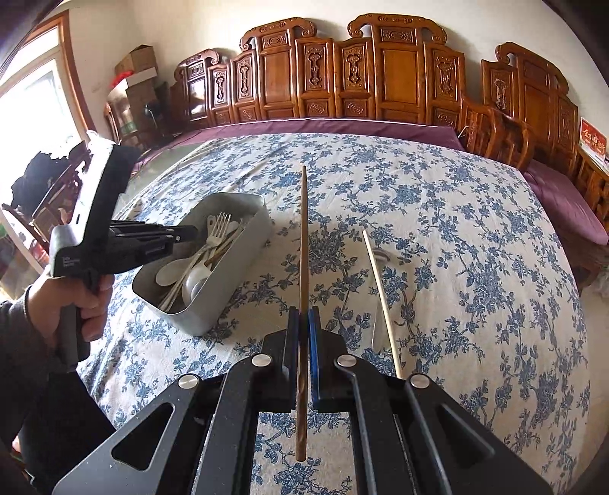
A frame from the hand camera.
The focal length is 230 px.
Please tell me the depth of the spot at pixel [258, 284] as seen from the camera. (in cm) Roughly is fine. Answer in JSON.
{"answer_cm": 29}
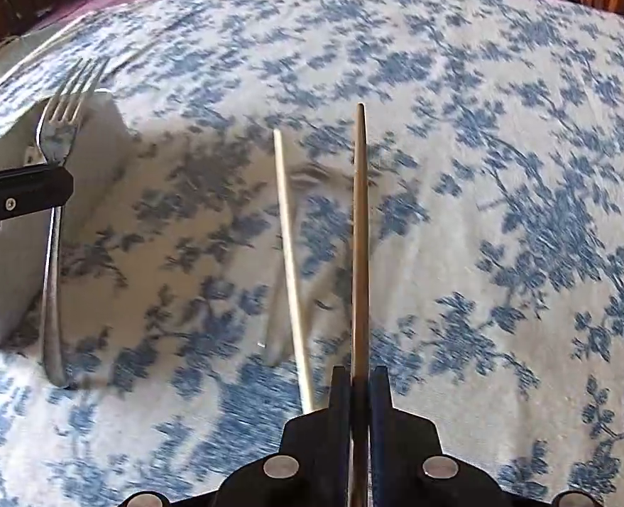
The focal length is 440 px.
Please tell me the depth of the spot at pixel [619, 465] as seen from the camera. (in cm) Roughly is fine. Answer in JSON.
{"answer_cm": 14}
